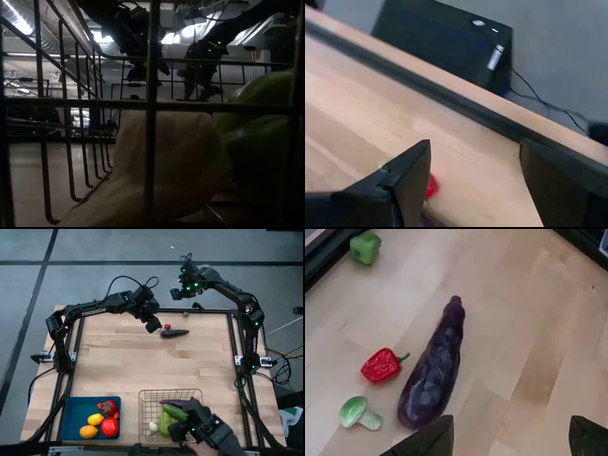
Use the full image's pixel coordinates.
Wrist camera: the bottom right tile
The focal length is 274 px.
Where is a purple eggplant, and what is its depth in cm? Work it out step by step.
Location: (431, 368)
Opposite edges: (421, 356), (457, 374)
Size in pixels = √((457 − 421)² + (374 − 356)²) = 40 px
True size ≈ 3.9 cm
Distance = focal length × true size ÷ size in pixels = 274 × 3.9 ÷ 40 = 26.7 cm
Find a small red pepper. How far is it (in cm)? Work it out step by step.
Location: (383, 365)
Opposite edges: (376, 352), (395, 375)
Size in pixels = √((395 − 376)² + (375 − 352)²) = 30 px
True size ≈ 2.8 cm
Distance = focal length × true size ÷ size in pixels = 274 × 2.8 ÷ 30 = 25.6 cm
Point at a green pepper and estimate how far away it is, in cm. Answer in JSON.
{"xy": [366, 246], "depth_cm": 28.3}
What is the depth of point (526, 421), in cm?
32.3
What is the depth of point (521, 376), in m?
0.339
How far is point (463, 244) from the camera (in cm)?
36.5
